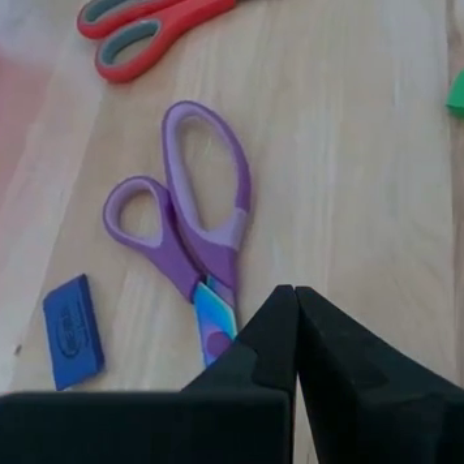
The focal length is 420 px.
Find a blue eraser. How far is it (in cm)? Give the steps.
Position in the image: (76, 348)
Opposite edges: (48, 337), (97, 327)
Size in pixels = sqrt((97 - 48)^2 + (337 - 327)^2) = 50 px
Real size: about 2.3 cm
Depth = focal length * real size / size in pixels = 420 * 2.3 / 50 = 19.3 cm
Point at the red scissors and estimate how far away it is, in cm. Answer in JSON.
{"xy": [125, 18], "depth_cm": 25.5}
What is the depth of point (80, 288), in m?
0.194
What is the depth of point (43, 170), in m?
0.238
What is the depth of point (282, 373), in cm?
6.4
